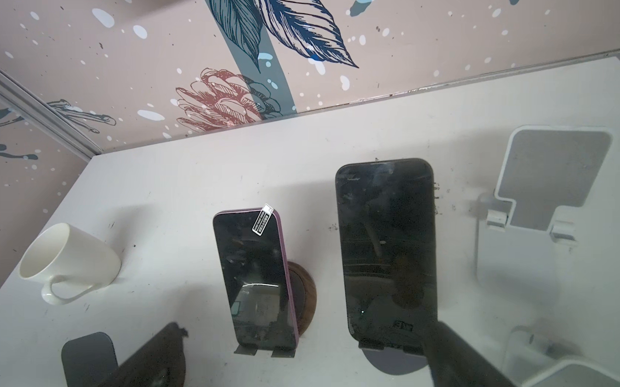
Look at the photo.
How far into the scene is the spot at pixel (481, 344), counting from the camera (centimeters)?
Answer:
24.4 centimeters
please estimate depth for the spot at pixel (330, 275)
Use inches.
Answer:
12.6 inches
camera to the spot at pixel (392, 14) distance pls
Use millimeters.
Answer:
394 millimeters
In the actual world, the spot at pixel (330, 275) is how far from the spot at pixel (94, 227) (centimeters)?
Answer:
52.2 centimeters
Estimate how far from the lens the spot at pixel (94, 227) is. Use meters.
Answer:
0.518 meters
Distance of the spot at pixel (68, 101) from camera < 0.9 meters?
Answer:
yes
